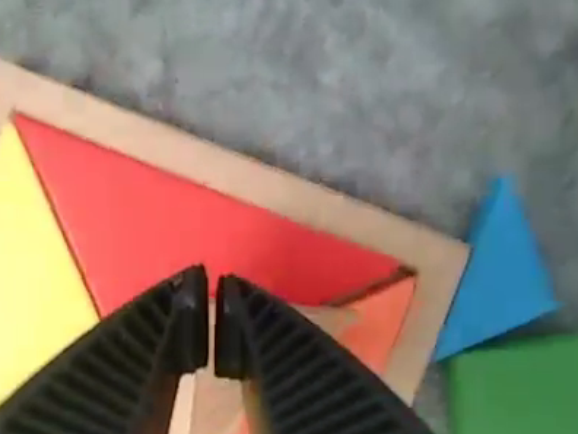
Operator: Estimate the true distance between the surface at column 18, row 10 and the surface at column 124, row 107.
Robot: 3.4 cm.
Operator: What distance separates the surface at column 124, row 107 from the camera?
Robot: 15.7 cm.
Operator: Find the depth of the surface at column 482, row 366.
Robot: 16.6 cm.
Operator: camera to the surface at column 499, row 415 distance pls
Robot: 16.7 cm.
Operator: How far into the scene is the surface at column 18, row 10, counting from the camera?
Robot: 15.3 cm.
Operator: Checking: how far is the surface at column 356, row 208 from my camera right now?
Robot: 15.8 cm.
